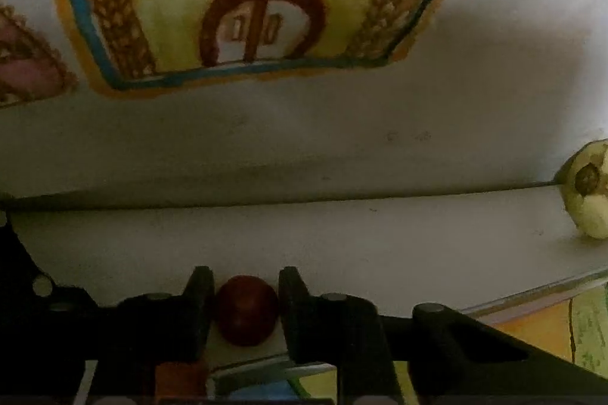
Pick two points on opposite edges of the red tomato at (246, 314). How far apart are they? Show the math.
True size: about 2.4 cm
Edge pixels: (246, 275), (246, 348)
Apparent size = 348 - 275 = 73 px
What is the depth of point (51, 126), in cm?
11.7
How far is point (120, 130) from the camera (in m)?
0.12
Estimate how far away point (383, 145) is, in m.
0.15
